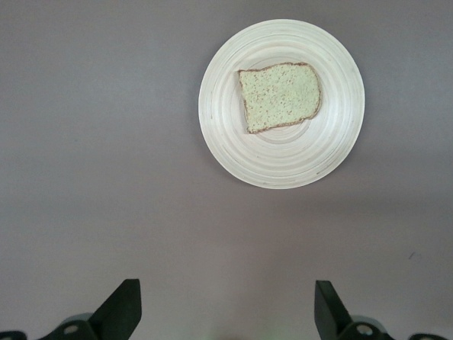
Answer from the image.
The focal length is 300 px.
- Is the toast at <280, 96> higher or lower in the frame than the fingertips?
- Higher.
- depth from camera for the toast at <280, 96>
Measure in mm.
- 544 millimetres.
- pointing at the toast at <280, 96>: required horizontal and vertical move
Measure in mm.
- Right by 72 millimetres, then up by 194 millimetres.
